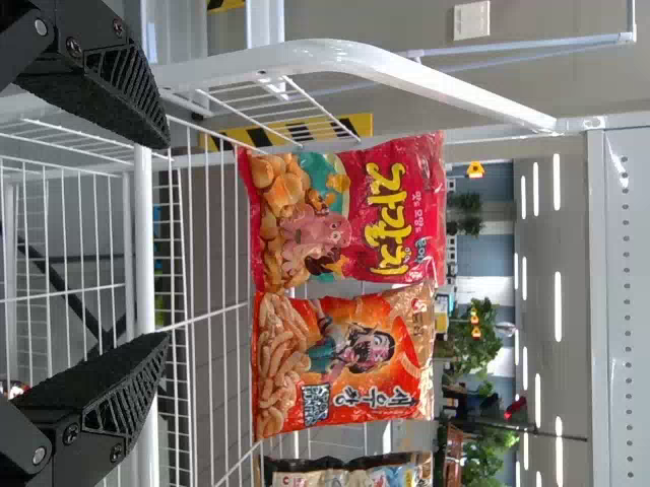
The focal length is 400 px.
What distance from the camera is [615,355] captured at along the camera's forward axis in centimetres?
40.0

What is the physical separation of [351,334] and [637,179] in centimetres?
32.6

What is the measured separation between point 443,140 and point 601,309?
240 mm

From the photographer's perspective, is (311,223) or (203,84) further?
(311,223)

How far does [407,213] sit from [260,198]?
15.6 cm

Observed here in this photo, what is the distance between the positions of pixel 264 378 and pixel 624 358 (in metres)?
0.367

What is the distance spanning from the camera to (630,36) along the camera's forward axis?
3.387 ft

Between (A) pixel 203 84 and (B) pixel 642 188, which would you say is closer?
(A) pixel 203 84

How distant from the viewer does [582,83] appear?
124.3 cm

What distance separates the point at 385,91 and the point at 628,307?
126.9 cm

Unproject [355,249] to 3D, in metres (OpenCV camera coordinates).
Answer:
(0.033, 0.010, 0.422)

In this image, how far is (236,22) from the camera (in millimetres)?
1703

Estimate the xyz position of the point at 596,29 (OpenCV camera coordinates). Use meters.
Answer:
(0.844, -0.651, 1.223)

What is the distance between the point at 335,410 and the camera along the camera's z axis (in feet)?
1.461

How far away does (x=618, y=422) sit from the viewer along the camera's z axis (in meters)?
0.401

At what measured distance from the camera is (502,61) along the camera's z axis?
121.4cm

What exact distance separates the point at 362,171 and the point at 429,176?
76 mm

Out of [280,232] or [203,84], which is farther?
[280,232]

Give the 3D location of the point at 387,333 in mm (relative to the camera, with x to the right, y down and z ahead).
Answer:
(68, 102, 432)

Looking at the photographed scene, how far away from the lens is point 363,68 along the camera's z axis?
9.93 inches

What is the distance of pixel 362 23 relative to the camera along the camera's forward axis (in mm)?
1511
